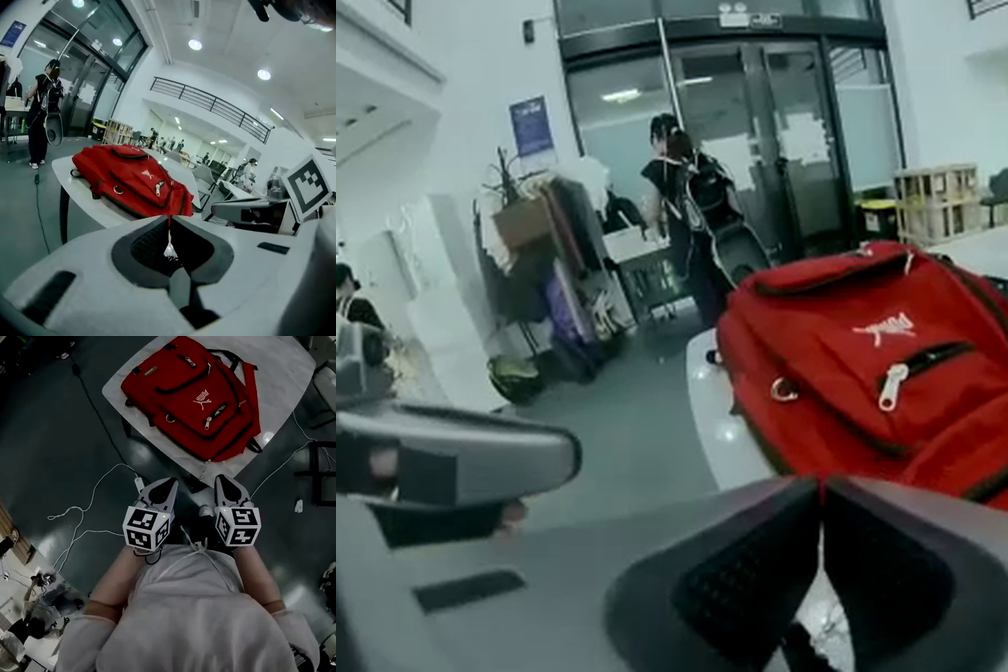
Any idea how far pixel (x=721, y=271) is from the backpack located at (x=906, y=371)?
164 centimetres.
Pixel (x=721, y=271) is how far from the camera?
183 centimetres.
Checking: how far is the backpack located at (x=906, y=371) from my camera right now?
24 centimetres.
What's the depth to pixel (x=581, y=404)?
232 centimetres.
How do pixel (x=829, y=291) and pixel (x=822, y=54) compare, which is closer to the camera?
Pixel (x=829, y=291).
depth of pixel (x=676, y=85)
275 centimetres.
